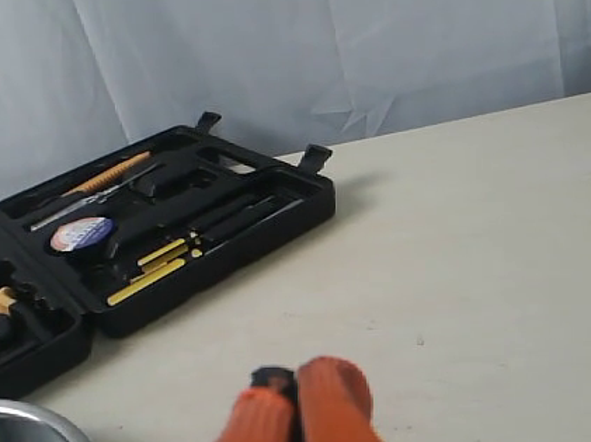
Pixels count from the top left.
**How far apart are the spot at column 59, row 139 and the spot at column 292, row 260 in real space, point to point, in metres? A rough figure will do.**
Approximately 0.35 m.

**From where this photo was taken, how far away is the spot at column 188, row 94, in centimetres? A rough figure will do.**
Estimated at 72 cm.

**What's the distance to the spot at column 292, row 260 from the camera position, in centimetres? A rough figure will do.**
52 cm or so.

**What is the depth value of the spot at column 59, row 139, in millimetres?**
Estimated at 743 mm.

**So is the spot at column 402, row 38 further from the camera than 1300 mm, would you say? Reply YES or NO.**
NO.

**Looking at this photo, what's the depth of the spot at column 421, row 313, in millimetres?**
Roughly 438 mm.

